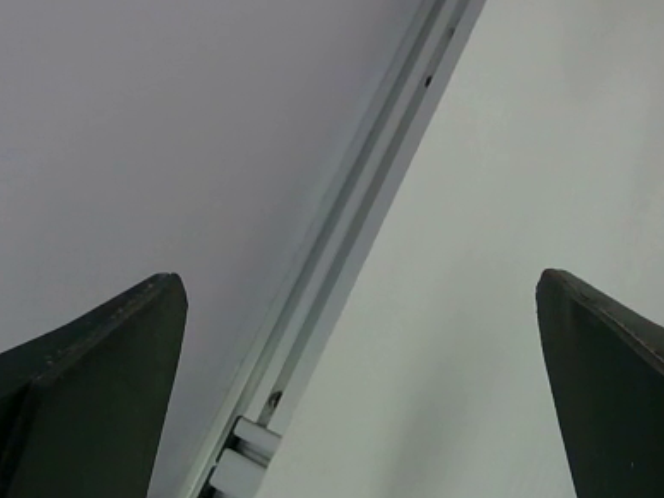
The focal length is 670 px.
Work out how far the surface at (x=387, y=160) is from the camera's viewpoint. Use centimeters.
43.8

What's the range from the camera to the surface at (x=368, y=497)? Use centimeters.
33.0

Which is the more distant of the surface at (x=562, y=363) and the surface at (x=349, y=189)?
surface at (x=349, y=189)

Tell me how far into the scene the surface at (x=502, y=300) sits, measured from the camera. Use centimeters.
34.5

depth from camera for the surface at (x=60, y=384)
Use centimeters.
9.3

